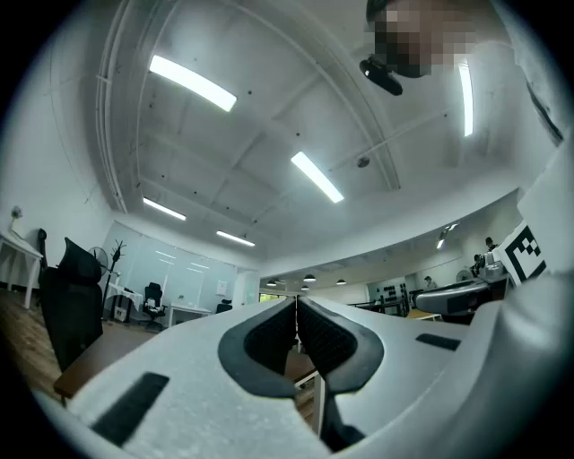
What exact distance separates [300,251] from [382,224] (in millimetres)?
2368

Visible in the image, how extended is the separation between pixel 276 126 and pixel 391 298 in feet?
20.999

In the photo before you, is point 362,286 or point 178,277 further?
point 362,286

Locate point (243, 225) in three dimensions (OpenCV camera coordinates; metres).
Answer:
(-1.627, -0.148, 4.438)

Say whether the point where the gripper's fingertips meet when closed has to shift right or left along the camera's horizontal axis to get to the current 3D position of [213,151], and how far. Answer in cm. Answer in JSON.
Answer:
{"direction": "left", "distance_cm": 167.6}

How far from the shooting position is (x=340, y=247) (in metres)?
3.227

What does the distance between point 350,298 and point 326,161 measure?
4836mm

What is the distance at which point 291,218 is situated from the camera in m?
4.386

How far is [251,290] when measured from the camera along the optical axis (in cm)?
475.0

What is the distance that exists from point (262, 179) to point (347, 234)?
8.129 feet

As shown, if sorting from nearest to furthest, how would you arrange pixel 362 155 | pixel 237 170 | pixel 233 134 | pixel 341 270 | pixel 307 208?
pixel 362 155 < pixel 233 134 < pixel 237 170 < pixel 307 208 < pixel 341 270

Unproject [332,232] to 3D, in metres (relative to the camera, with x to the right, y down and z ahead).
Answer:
(1.092, 0.075, 3.568)

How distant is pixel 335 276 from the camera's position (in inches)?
219.22

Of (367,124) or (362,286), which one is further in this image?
(362,286)

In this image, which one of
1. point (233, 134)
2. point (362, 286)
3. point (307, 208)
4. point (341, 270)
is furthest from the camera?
point (341, 270)

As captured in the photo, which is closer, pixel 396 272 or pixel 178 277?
pixel 178 277

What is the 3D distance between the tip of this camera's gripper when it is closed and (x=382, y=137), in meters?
2.821

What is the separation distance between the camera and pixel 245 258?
16.234 feet

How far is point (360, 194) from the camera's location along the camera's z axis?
324.9 centimetres

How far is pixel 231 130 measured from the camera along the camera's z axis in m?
2.069

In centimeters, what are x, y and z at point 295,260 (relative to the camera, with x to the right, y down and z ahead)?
(11.9, 94.8, 413.4)

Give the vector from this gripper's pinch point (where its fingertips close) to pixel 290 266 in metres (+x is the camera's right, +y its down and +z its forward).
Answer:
(-0.056, 1.108, 4.069)

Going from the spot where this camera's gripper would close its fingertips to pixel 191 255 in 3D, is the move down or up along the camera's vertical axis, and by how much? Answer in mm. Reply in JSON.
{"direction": "down", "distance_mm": 758}

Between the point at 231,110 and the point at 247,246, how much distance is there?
4.459 meters

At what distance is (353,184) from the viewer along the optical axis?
117.20 inches

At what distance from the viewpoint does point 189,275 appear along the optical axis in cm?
336.7

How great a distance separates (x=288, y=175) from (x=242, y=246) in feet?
10.971
